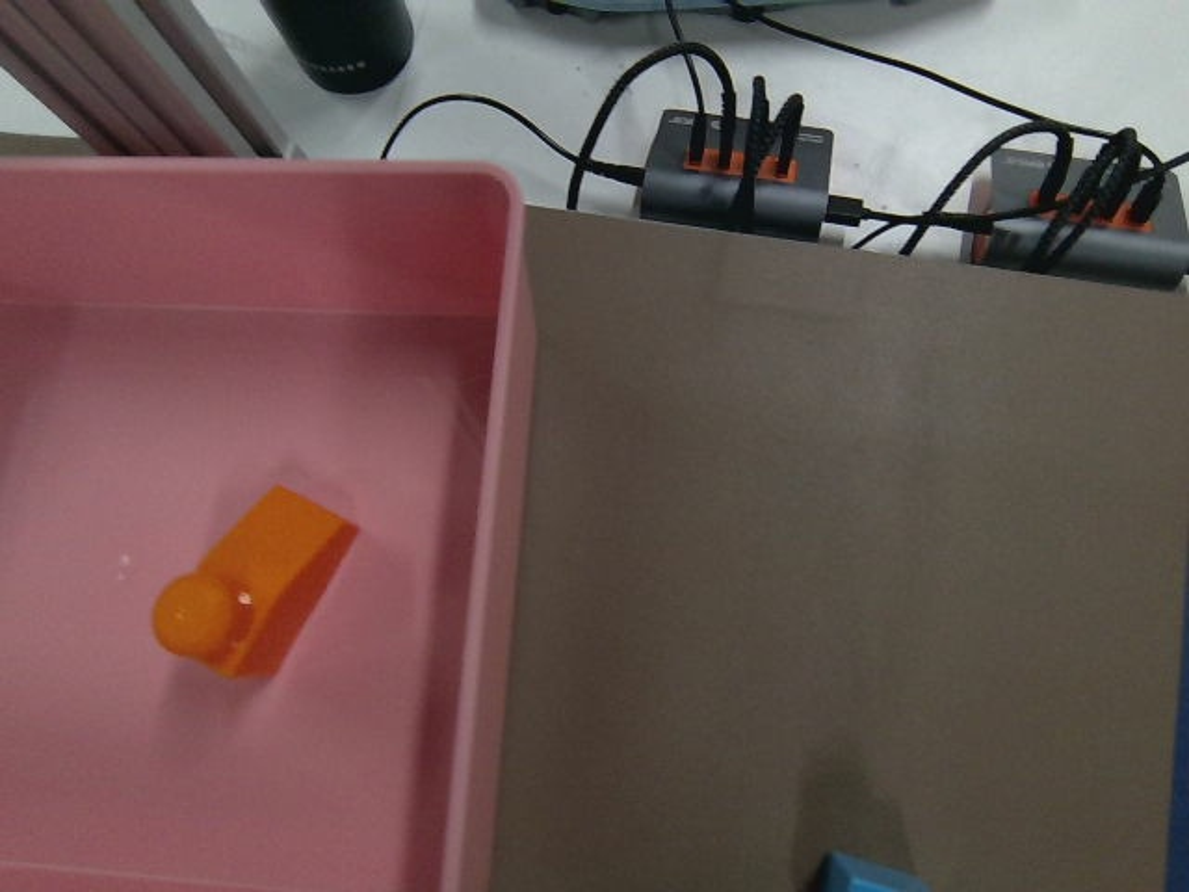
Suppose the image is mirrored top-to-bottom; is the orange block at (233, 614) then positioned higher in it than the black bottle at (353, 45)?
[1] yes
[2] no
Answer: 1
Would a student be correct in claiming the camera is closer to the black bottle at (353, 45) than to the orange block at (233, 614)?
[1] yes
[2] no
Answer: 2
Would the orange block at (233, 614) appear on the right or left if this photo were shown unmirrored?
[1] right
[2] left
Answer: 2
If the arm drove the camera straight at either of the black bottle at (353, 45) or the orange block at (233, 614) at the same speed, which would leave less time to stop before impact?
[1] the black bottle
[2] the orange block
Answer: 2
Turn the image a quarter turn counterclockwise. Which of the orange block at (233, 614) or the black bottle at (353, 45) would then be further right?
[1] the orange block
[2] the black bottle
Answer: 1
